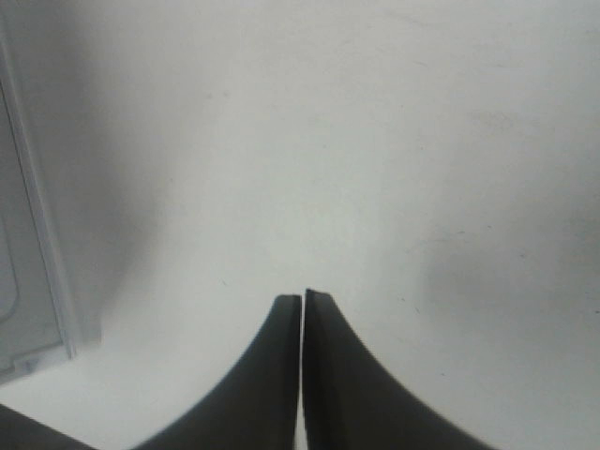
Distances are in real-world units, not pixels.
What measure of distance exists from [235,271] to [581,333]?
162mm

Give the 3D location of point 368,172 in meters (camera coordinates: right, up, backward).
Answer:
(0.034, 0.017, -0.229)

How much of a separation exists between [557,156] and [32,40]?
12.26 inches

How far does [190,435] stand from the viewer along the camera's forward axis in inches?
2.42

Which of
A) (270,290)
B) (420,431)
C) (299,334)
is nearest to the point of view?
(420,431)

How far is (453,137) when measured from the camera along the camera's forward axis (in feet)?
0.712

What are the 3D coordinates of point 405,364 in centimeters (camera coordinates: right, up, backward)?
(5.0, -7.4, -22.0)

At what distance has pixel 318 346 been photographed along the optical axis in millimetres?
90

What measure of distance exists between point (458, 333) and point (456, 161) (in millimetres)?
78

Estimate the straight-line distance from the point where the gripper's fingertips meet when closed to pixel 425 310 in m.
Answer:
0.115

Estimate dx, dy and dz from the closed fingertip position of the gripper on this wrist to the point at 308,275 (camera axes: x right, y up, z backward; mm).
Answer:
(4, -3, -116)

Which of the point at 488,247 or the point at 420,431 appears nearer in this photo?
the point at 420,431

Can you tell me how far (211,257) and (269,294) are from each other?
3.9 centimetres

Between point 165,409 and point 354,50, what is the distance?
0.711ft

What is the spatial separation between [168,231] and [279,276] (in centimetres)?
7.1

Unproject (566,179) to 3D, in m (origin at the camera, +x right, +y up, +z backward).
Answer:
(0.114, 0.012, -0.202)

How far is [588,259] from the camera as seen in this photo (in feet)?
0.651

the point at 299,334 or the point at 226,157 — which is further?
the point at 226,157

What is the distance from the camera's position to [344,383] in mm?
77

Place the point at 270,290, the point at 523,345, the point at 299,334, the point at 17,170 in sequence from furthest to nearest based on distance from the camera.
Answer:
the point at 17,170
the point at 270,290
the point at 523,345
the point at 299,334

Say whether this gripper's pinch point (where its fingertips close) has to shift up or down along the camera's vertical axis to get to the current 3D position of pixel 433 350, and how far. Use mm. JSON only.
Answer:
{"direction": "down", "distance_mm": 35}

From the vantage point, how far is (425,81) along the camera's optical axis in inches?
8.74

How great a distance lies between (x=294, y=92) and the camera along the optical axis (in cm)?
24.3

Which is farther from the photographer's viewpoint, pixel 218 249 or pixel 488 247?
pixel 218 249

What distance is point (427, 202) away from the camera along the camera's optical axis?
0.720 ft

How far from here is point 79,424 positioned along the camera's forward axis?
10.93 inches

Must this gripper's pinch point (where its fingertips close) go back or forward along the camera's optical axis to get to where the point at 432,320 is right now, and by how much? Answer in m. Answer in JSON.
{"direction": "forward", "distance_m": 0.097}
